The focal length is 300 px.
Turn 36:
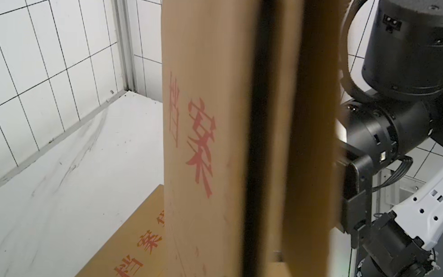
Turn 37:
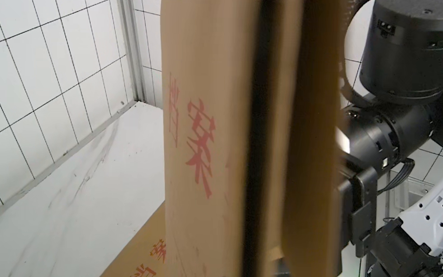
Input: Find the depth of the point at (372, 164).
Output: roughly 0.202 metres
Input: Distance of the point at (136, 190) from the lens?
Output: roughly 0.696 metres
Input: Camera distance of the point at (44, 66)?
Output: roughly 0.672 metres
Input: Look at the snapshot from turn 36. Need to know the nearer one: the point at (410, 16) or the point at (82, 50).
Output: the point at (410, 16)
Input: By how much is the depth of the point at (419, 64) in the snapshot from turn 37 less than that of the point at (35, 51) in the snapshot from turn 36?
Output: 0.464 metres
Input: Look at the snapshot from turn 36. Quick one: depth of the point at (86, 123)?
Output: roughly 0.805 metres
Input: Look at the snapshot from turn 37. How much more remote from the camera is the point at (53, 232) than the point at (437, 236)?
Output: roughly 0.178 metres
